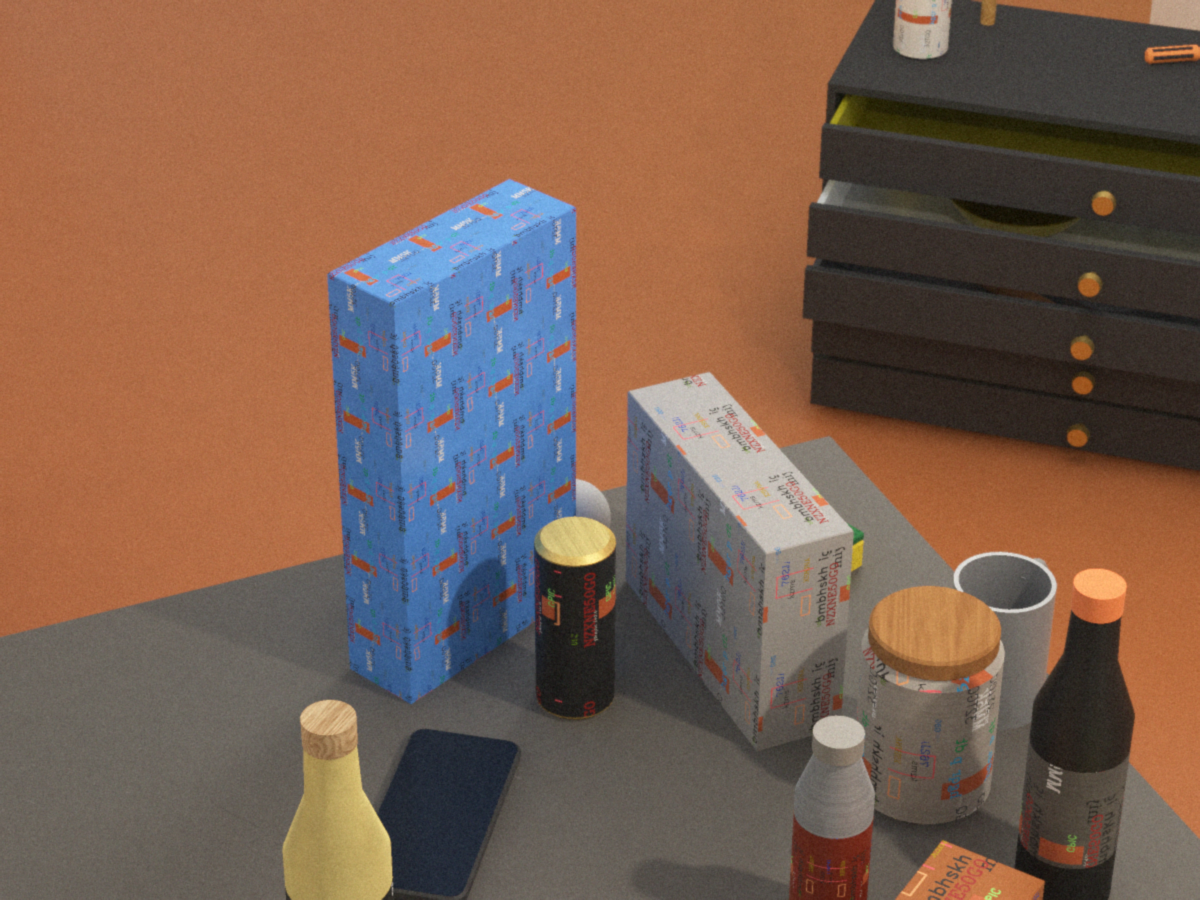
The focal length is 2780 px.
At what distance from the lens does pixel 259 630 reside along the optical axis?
1.941m

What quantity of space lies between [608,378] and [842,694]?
68.56 inches

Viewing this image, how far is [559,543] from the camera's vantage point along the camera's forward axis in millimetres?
1799

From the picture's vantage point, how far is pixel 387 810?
177.0 centimetres

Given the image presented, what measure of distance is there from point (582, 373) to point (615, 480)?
24.7 centimetres

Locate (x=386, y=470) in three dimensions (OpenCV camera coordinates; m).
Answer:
(-0.136, 0.013, 1.778)

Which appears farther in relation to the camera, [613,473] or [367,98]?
[367,98]

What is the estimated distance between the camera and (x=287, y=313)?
3.687 meters

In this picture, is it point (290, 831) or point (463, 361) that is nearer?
point (290, 831)

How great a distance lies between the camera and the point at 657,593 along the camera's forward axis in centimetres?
193.7

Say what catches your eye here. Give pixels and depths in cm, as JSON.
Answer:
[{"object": "jar", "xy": [930, 703], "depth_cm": 171.2}]

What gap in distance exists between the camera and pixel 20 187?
3978 millimetres

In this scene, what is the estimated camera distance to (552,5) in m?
4.502

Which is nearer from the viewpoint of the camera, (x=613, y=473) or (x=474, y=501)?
(x=474, y=501)

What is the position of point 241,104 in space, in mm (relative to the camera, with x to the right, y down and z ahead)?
(-541, -521, 4201)

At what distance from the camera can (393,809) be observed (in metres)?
1.771

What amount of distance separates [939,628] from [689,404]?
0.856 feet

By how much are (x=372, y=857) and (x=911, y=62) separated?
2.029m
